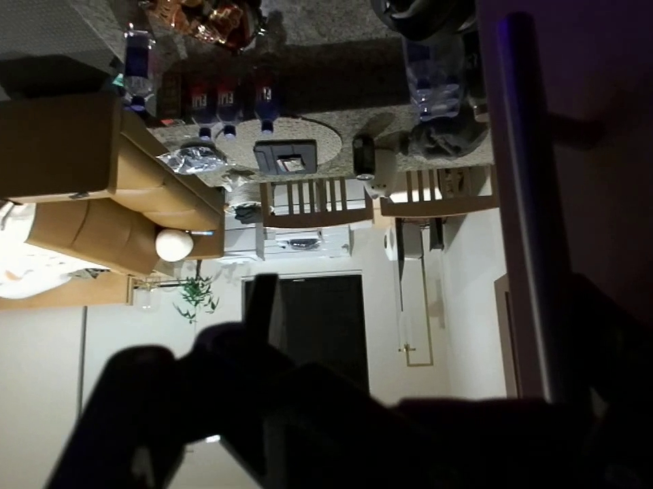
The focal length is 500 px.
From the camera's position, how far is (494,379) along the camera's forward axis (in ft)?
9.75

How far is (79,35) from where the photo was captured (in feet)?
8.14

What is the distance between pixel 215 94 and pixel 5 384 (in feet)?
17.75

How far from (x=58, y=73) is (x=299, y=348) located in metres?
3.25

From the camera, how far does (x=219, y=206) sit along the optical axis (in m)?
4.53

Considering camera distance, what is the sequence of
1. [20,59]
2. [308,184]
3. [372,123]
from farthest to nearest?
[20,59]
[308,184]
[372,123]

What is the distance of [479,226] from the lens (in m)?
2.96

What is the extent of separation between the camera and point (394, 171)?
5.193 ft

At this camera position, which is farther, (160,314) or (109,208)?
(160,314)

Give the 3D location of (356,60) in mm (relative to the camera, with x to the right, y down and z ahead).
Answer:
(77, -478, 1296)

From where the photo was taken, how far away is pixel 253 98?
1294 millimetres

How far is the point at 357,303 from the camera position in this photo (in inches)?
198.40

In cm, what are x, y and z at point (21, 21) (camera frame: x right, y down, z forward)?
(-143.3, -105.0, 234.5)

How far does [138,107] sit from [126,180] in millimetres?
2160

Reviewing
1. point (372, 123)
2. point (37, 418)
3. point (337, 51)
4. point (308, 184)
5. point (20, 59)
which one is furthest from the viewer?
point (37, 418)

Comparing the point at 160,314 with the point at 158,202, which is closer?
the point at 158,202

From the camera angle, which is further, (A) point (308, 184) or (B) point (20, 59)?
(B) point (20, 59)

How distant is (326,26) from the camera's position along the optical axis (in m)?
1.15

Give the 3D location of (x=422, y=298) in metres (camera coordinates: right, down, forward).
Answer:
(0.915, 0.520, 4.778)

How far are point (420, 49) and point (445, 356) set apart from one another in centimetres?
392.2

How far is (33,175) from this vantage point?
9.220 feet

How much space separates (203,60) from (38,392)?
520.2cm

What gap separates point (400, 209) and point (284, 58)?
896 millimetres
